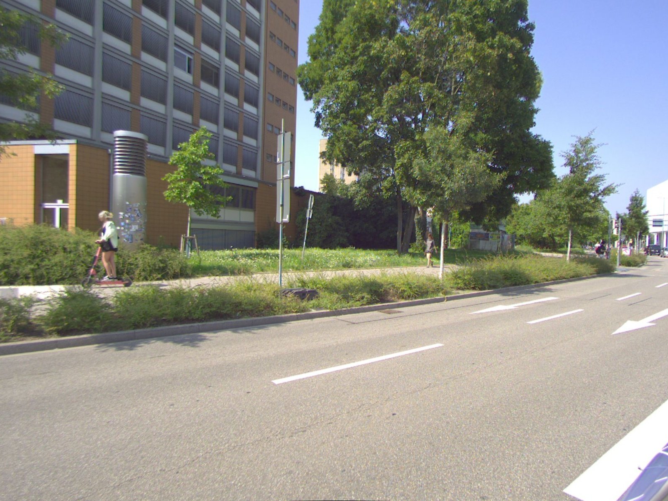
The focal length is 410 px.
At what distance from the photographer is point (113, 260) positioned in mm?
10941

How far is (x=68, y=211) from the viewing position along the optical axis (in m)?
17.9

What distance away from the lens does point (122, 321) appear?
268 inches

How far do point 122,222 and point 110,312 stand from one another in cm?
669

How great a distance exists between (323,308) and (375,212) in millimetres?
27205

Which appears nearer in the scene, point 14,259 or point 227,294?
point 227,294

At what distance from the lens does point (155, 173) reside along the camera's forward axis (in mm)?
21331

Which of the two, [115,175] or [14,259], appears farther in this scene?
[115,175]

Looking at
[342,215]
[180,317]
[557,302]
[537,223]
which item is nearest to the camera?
[180,317]

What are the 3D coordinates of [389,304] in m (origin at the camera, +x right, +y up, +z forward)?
(1.35, -1.27, 10.03)

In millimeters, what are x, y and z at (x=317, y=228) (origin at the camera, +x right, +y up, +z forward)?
(-1212, 1620, 31709)

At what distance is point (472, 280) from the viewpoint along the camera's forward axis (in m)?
13.5

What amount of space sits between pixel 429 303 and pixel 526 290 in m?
5.13

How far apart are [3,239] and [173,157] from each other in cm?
703

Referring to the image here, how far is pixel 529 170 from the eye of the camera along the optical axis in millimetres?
24122

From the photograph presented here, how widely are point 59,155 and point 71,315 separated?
16.3 m

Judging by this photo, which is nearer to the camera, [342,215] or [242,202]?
[242,202]

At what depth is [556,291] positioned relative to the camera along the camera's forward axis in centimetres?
1383

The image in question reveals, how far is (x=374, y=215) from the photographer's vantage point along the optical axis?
36.6 m

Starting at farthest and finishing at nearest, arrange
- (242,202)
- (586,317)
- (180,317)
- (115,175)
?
(242,202) → (115,175) → (586,317) → (180,317)

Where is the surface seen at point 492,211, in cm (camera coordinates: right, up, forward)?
(1146, 276, 2981)

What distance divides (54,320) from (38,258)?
19.8 ft

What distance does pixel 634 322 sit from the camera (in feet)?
26.8
